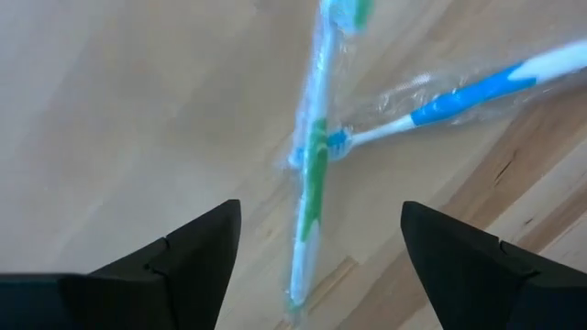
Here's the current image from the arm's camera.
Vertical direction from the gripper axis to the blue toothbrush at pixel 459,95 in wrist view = Up
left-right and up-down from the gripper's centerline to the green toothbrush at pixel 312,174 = 0.3 centimeters left and 0.5 centimeters up
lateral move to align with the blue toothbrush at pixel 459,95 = 7.1 centimeters right
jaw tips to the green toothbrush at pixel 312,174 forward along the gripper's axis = 3.2 centimeters
